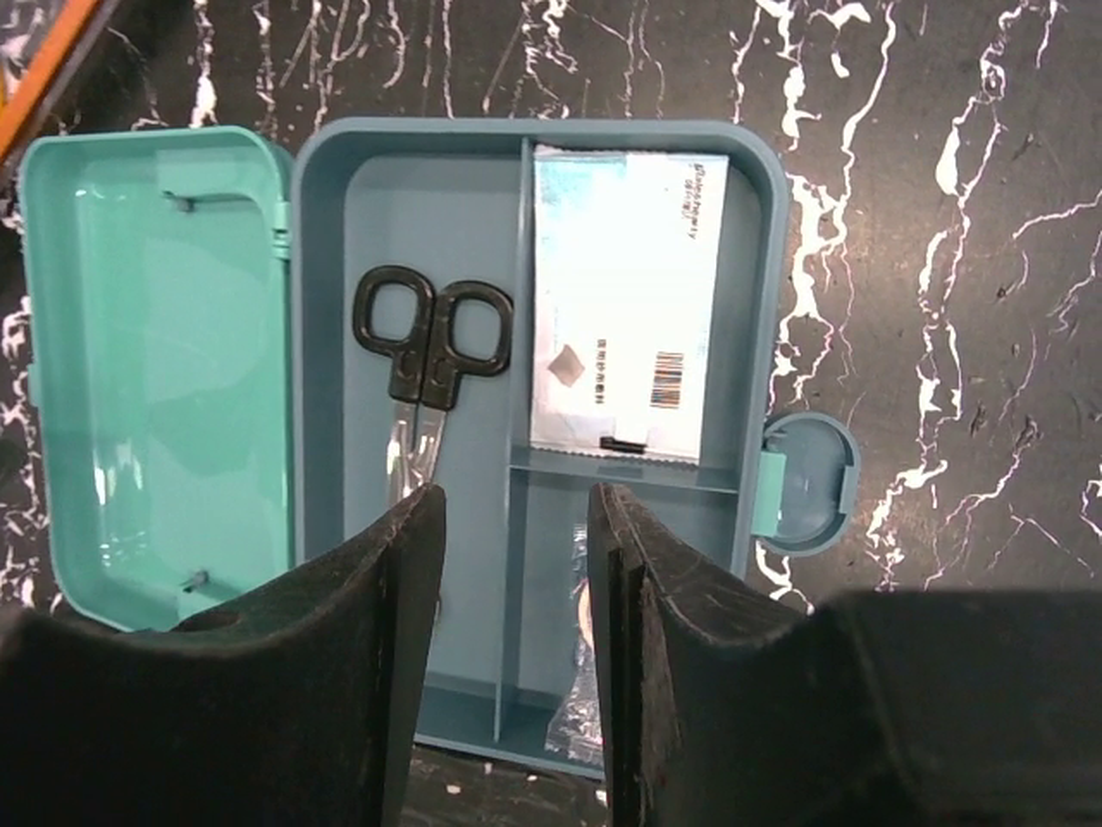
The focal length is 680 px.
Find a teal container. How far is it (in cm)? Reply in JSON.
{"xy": [212, 400], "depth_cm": 29.4}
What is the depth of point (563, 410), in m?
0.232
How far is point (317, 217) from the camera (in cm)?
22.8
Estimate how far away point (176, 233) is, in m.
0.288
